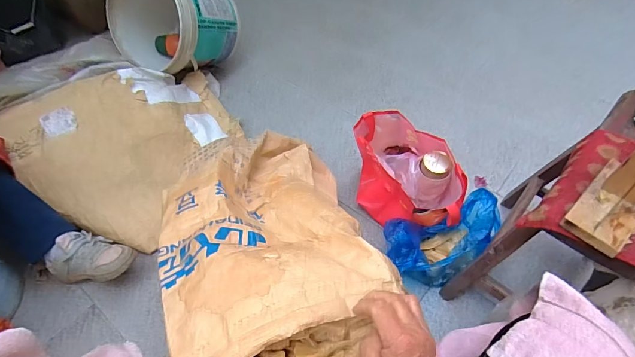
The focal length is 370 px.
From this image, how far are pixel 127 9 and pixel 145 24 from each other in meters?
0.070

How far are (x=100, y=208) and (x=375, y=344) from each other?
34.64 inches

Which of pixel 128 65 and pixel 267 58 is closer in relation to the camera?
pixel 128 65

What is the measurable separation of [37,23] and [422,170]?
1657 mm

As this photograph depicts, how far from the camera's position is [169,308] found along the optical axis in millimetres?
478

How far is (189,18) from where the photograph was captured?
1120 millimetres

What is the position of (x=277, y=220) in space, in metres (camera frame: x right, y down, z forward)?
(-0.068, 0.073, 0.641)

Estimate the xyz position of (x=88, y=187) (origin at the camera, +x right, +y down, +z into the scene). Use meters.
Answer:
(-0.601, 0.024, 0.988)

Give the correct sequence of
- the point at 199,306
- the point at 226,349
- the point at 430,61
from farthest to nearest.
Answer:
the point at 430,61, the point at 199,306, the point at 226,349

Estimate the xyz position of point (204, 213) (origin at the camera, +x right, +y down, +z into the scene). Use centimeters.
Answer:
(-17.6, 5.5, 58.0)

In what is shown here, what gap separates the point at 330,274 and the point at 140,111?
91.7cm

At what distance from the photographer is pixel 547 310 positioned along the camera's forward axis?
0.439 m

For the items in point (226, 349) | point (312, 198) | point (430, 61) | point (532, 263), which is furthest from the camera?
point (430, 61)

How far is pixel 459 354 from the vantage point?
0.623m

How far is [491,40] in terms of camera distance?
58.67 inches

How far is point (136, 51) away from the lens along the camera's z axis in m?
1.327

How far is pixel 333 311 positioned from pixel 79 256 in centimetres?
71.8

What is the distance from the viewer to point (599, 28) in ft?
5.038

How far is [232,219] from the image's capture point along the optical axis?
55.6 cm

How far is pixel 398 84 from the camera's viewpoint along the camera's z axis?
134.1 centimetres

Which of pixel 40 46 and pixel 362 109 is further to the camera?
pixel 40 46

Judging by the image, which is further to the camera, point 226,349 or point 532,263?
point 532,263

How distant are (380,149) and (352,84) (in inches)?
14.74
